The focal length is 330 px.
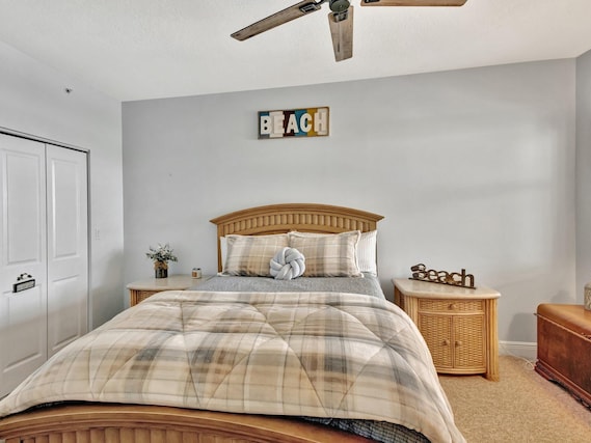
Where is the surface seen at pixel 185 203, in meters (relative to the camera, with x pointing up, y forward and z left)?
(0.19, 3.42, 1.17)

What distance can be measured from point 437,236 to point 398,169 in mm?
709

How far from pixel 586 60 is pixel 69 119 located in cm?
438

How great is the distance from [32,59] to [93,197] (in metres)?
1.23

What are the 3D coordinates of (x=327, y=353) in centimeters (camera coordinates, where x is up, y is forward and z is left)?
(-45, 113, -11)

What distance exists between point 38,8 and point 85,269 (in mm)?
2170

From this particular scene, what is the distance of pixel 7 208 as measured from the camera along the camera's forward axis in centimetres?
231

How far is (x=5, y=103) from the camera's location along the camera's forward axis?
2.28 m

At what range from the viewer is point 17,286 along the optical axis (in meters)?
2.38

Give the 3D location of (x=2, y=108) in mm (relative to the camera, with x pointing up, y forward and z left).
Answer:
(813, 2255, 2103)

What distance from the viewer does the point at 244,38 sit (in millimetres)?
1781

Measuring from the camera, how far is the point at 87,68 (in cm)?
272

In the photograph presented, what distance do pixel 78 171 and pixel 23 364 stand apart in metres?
1.67

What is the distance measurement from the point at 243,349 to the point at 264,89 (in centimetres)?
278

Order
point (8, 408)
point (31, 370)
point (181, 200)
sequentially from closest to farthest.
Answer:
point (8, 408)
point (31, 370)
point (181, 200)

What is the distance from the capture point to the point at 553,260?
2.89m

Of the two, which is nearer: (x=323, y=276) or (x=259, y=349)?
(x=259, y=349)

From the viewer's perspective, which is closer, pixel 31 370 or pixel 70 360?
pixel 70 360

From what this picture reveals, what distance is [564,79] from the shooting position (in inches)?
112

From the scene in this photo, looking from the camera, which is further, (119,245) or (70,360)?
(119,245)

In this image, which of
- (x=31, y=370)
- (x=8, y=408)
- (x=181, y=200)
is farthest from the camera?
(x=181, y=200)

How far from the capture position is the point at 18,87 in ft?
7.80

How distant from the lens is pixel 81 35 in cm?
221
